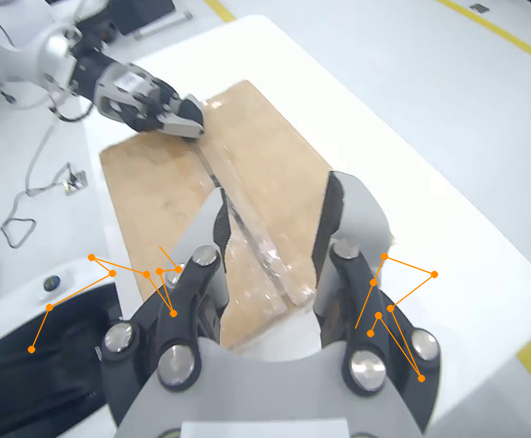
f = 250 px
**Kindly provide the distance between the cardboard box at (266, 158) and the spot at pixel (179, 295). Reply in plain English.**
The spot at pixel (179, 295) lies at a distance from the cardboard box at (266, 158) of about 25.3 cm.

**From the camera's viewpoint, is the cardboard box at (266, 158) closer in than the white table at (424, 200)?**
yep

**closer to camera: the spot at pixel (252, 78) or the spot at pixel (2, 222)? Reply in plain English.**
Comparing the spot at pixel (252, 78) with the spot at pixel (2, 222), the nearer to the camera is the spot at pixel (252, 78).

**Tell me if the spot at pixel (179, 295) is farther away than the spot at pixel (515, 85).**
nope

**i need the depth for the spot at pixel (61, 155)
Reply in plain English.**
The camera is separated from the spot at pixel (61, 155) by 137.2 cm.

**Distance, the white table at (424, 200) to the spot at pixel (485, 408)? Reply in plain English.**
The direct distance between the white table at (424, 200) and the spot at pixel (485, 408) works out to 86.9 cm.

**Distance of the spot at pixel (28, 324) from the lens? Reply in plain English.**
The spot at pixel (28, 324) has a depth from the camera of 70.5 cm.

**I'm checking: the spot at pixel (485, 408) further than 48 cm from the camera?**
yep

